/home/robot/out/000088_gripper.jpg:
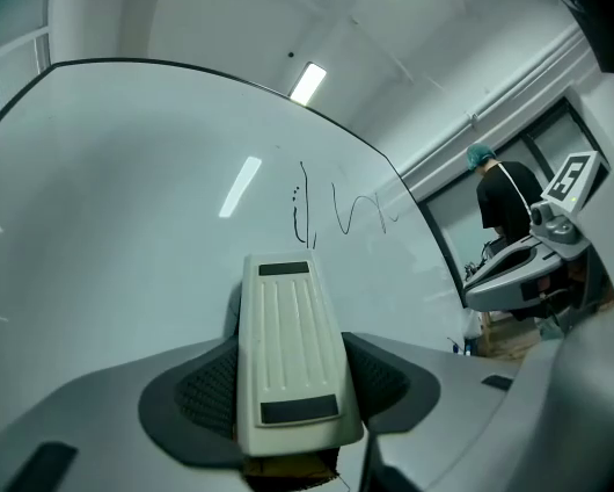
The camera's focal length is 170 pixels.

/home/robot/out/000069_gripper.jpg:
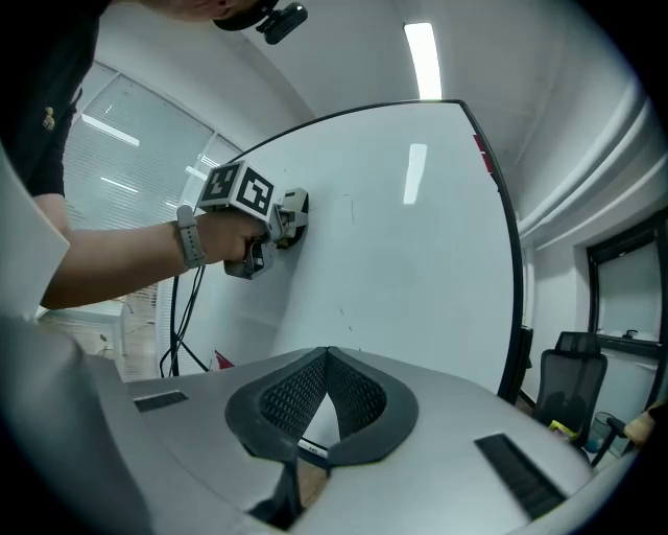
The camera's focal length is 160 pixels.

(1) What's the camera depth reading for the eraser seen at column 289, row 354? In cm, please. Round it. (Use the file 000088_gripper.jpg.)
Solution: around 5 centimetres
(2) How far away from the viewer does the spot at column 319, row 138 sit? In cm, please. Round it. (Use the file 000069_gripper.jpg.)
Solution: around 38 centimetres
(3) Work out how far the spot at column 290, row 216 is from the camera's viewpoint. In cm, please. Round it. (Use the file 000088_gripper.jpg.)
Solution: around 20 centimetres
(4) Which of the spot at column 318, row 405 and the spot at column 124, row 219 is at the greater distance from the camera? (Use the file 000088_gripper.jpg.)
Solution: the spot at column 124, row 219
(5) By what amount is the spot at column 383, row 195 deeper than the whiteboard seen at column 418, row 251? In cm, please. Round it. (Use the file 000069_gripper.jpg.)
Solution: around 4 centimetres
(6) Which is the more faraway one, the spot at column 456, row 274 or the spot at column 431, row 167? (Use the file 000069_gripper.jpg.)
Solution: the spot at column 431, row 167
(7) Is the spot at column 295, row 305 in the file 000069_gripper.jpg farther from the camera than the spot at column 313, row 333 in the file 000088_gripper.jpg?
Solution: yes
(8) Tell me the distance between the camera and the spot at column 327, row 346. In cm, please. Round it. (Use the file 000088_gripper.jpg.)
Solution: around 6 centimetres
